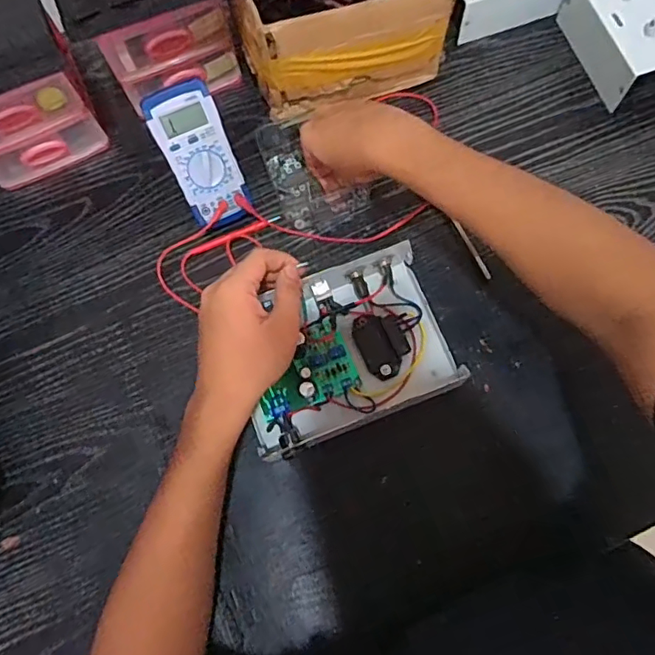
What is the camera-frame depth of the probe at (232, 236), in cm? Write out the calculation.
Edge pixels: (189, 254), (280, 216)
Actual size parallel to the image plane ≈ 10.6 cm
Size in pixels = √((280 − 189)² + (254 − 216)²) = 99 px
Focal length ≈ 550 px
Distance from the camera = focal length × actual size ÷ size in pixels = 550 × 10.6 ÷ 99 = 58.9 cm
